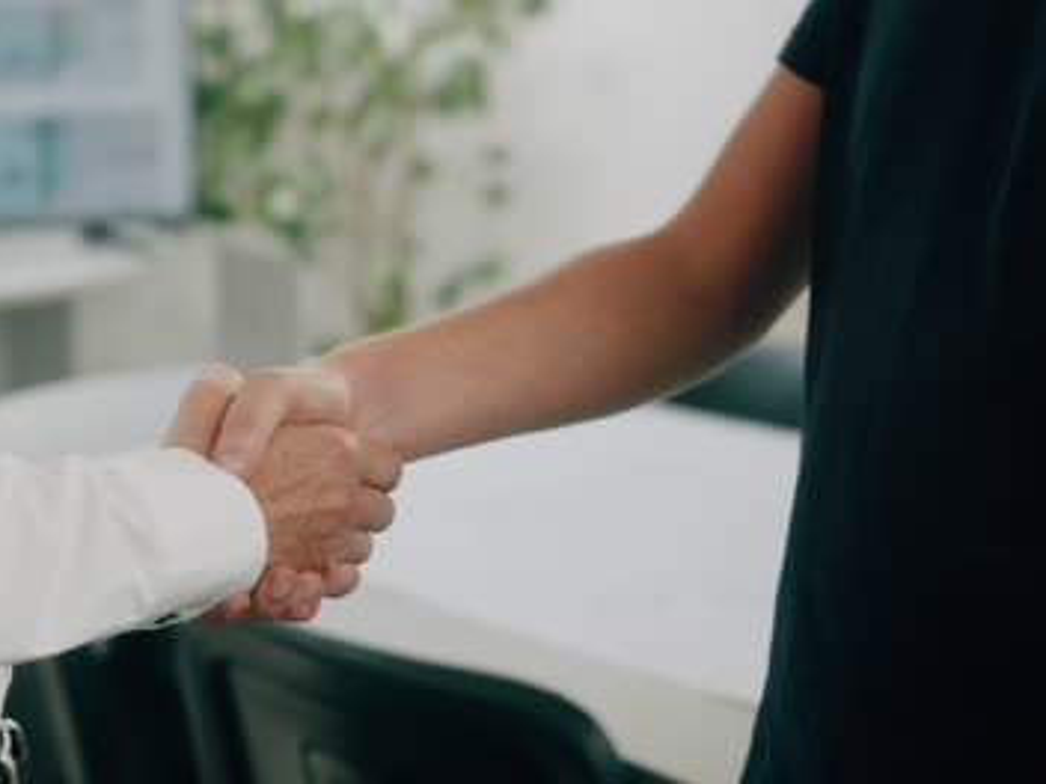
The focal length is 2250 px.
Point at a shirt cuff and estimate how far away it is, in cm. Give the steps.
Position in the image: (197, 533)
Edge pixels: (179, 449), (209, 607)
Size in pixels = √((209 - 179)² + (607 - 449)²) = 161 px
Real size ≈ 8.5 cm
Distance from the camera = focal length × real size / size in pixels = 2250 × 8.5 / 161 = 118.8 cm
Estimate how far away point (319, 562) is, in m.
1.35
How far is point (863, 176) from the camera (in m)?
1.09
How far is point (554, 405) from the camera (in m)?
1.34
